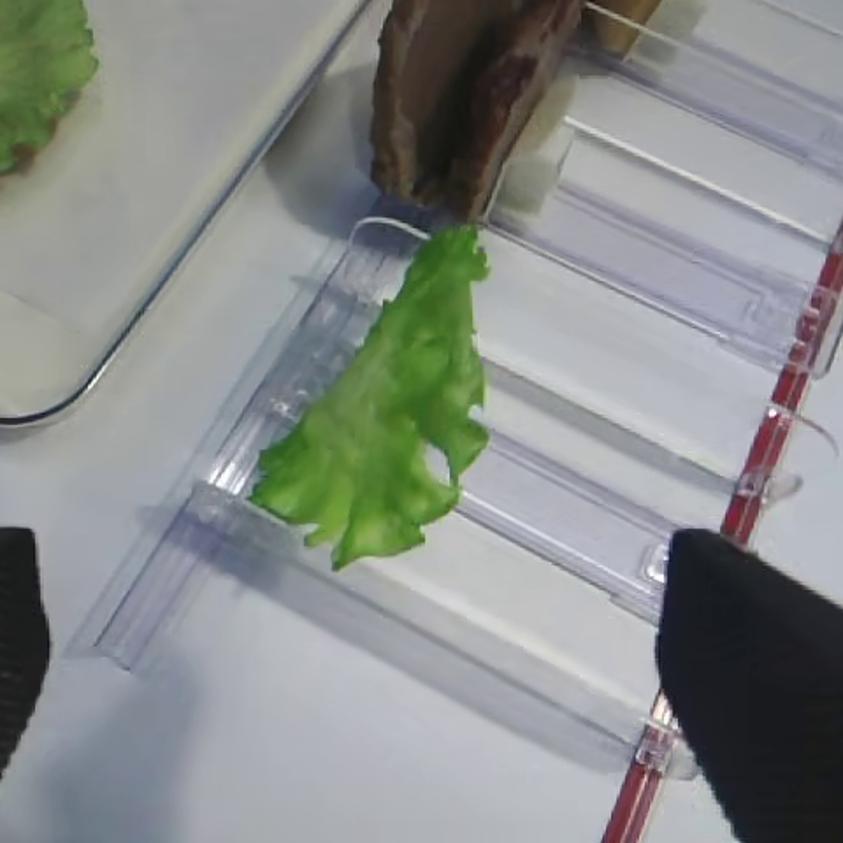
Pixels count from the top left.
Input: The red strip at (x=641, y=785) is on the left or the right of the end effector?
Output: right
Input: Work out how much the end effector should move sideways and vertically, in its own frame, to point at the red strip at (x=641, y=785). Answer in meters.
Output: right 0.092, down 0.145
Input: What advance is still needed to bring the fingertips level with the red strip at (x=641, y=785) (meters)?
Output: 0.113
